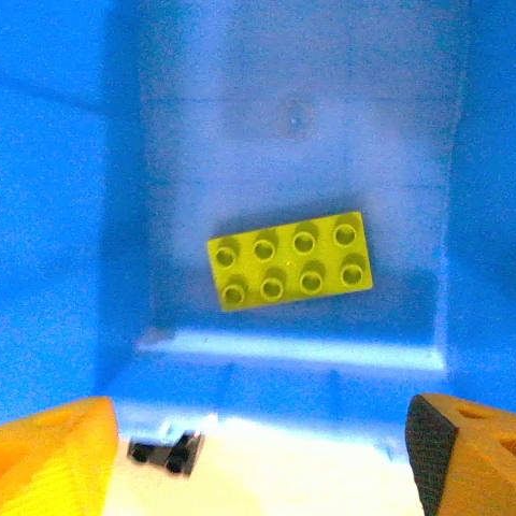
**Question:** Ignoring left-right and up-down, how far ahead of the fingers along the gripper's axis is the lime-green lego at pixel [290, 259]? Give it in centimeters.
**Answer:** Approx. 8.9 cm.

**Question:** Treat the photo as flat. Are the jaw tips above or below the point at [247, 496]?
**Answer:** Above.

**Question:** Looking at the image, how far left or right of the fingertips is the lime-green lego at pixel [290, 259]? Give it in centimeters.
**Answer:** 1.3 cm right.

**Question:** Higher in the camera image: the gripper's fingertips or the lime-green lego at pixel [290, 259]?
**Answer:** The lime-green lego at pixel [290, 259].

